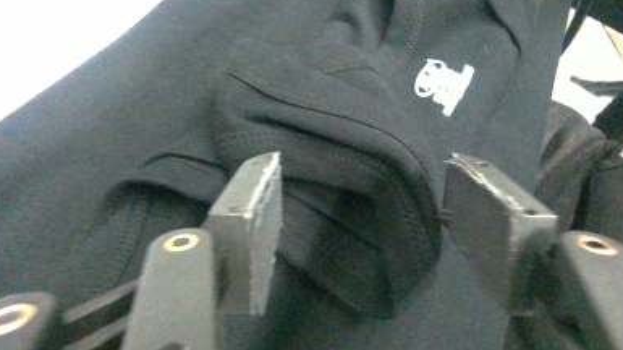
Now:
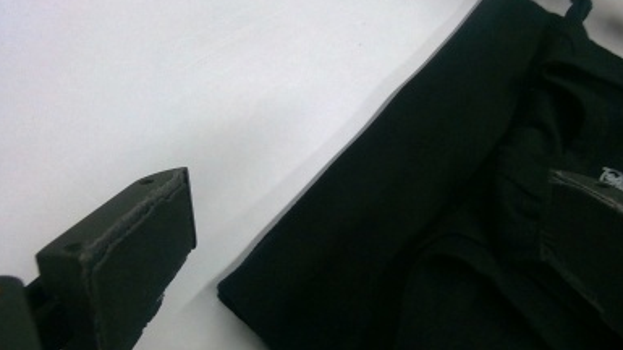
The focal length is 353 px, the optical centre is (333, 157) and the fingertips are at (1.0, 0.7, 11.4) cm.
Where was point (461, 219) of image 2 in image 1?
[189, 137]
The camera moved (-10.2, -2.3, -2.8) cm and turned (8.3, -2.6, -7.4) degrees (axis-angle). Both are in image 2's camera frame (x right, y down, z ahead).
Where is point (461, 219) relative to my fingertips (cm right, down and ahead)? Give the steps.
Same point in image 1: (189, 137)
Lens distortion: small
Without the rotation = (189, 137) rotated by (-8.3, 2.6, 7.4) degrees = (208, 171)
Parallax in x = 208 - 461 = -253 px
Pixels from centre = 208 - 333 = -125 px
Depth = (focal length * move right - pixels from centre * move ahead) / parallax = (353 * (-10.2) - (-125) * (-2.8)) / (-253) = (-3600.6 - 350) / (-253) = -3950.6 / (-253) = 15.6 cm
Right of the camera = (x - centre x) * depth / focal length = (461 - 333) * 15.6 / 353 = 5.7 cm
Down from the camera = (y - centre y) * depth / focal length = (219 - 157) * 15.6 / 353 = 2.7 cm
Offset = (right, down, depth) - fingertips = (5.7, 2.7, 15.6) - (1.0, 0.7, 11.4) = (4.7, 2.0, 4.2) cm
If I closed now, would that point be between the fingertips? no
